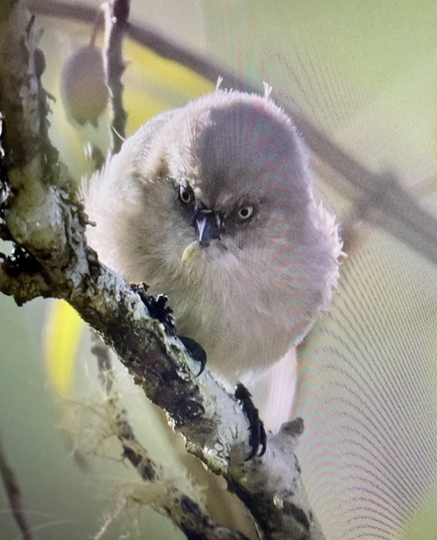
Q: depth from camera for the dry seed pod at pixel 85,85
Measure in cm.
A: 15.1 centimeters
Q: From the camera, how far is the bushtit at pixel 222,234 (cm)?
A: 14.5 centimeters
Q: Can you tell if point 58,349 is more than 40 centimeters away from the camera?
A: no
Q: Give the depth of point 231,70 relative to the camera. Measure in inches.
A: 5.8 inches
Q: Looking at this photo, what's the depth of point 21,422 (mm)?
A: 166 millimeters
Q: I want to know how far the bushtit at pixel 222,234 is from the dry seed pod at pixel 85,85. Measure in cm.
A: 4.1 centimeters
